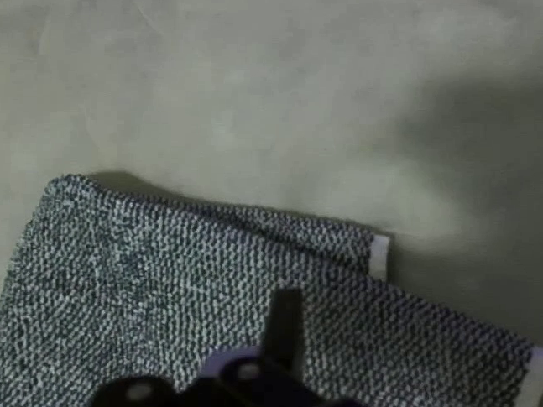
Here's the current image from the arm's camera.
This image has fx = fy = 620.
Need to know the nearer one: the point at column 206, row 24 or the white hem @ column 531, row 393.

That's the white hem @ column 531, row 393.

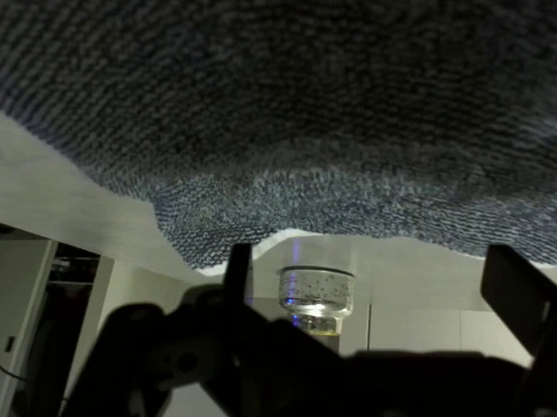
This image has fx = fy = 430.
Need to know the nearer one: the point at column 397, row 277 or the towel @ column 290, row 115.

That's the towel @ column 290, row 115.

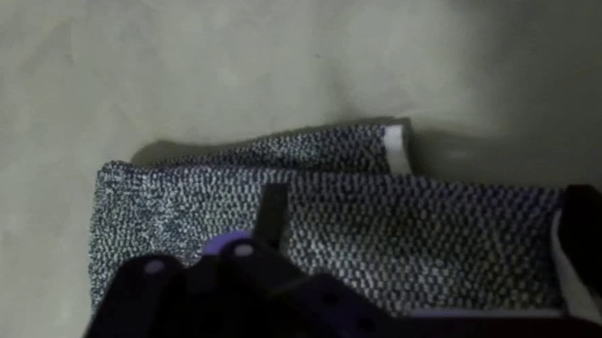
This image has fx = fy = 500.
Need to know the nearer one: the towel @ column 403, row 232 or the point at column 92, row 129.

That's the towel @ column 403, row 232.

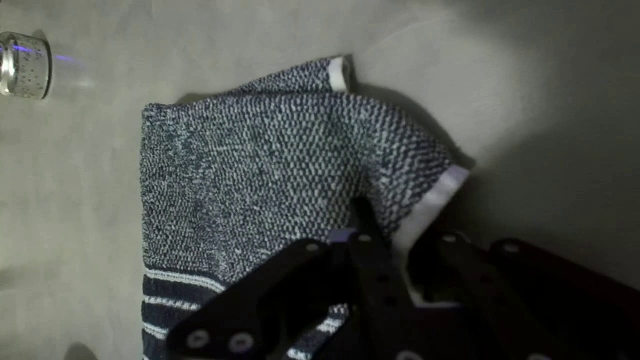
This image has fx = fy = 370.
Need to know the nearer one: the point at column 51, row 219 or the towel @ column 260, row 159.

That's the towel @ column 260, row 159.

